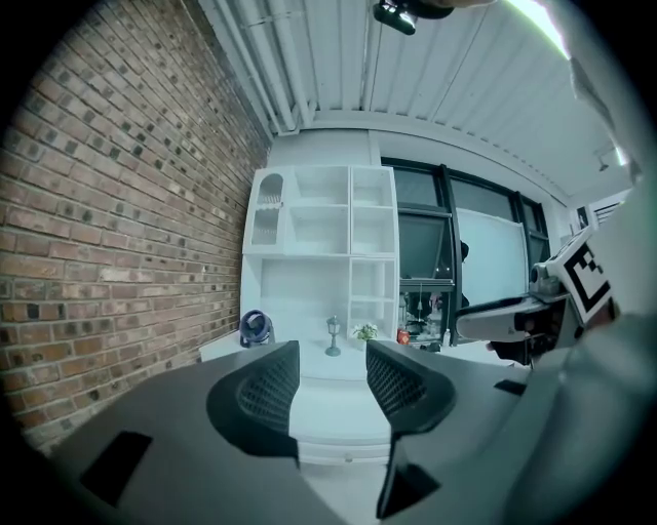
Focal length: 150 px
pixel (308, 149) depth estimate: 139 cm.
depth reading for pixel (306, 405): 47 cm.
viewer distance to pixel (413, 308): 157 cm.
pixel (267, 293) depth from viewpoint: 122 cm.
farther one between pixel (316, 207) and pixel (446, 349): Pixel (446, 349).
Distance (pixel (267, 293), pixel (298, 317)): 33 cm.
pixel (298, 317) range from camera: 113 cm.
